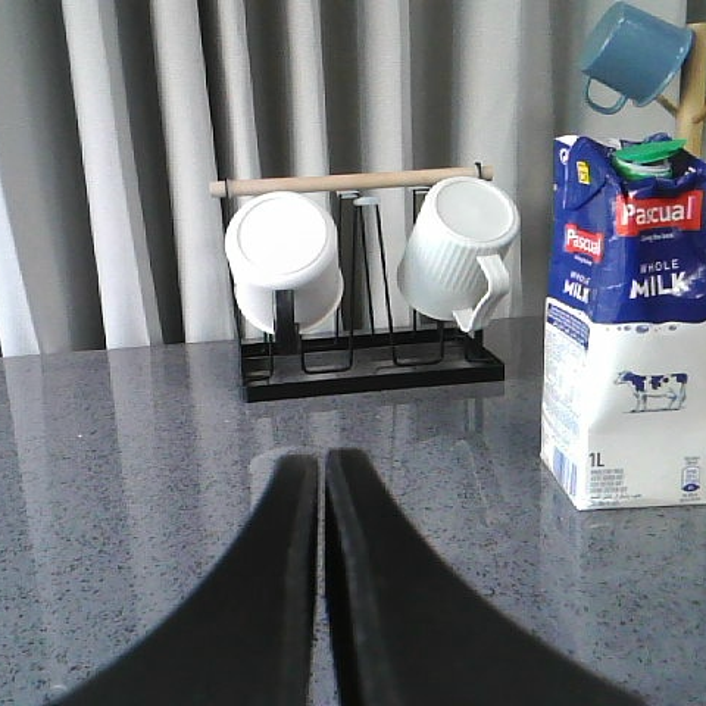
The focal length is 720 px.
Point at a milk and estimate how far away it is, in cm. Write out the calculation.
Position in the image: (627, 322)
Edge pixels: (626, 507), (640, 142)
Span in pixels = √((640 − 626)² + (507 − 142)²) = 365 px
Real span ≈ 19.7 cm
Depth = focal length × real span ÷ span in pixels = 720 × 19.7 ÷ 365 = 38.9 cm
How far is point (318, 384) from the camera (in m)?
0.598
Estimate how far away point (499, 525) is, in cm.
39.4
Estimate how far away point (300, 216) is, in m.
0.553
